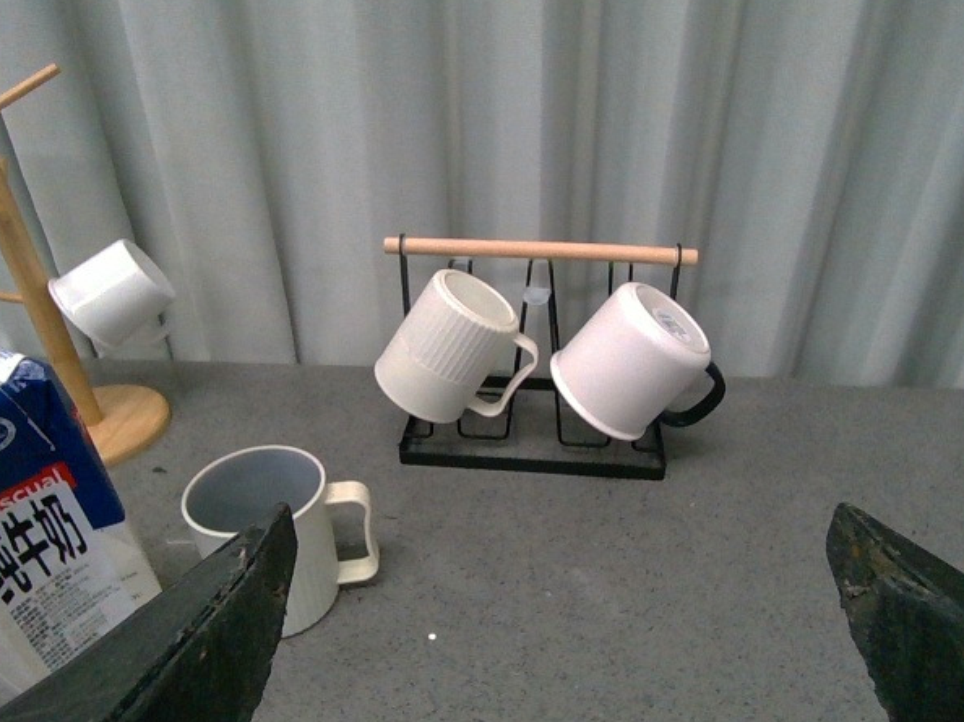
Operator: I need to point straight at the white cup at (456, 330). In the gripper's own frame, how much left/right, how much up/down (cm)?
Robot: 3.8 cm left, then 13.9 cm down.
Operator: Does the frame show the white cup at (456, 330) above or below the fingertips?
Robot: Above.
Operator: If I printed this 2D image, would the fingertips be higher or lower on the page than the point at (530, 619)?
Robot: Higher.
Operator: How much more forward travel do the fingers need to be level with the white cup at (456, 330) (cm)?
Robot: 34.9 cm.
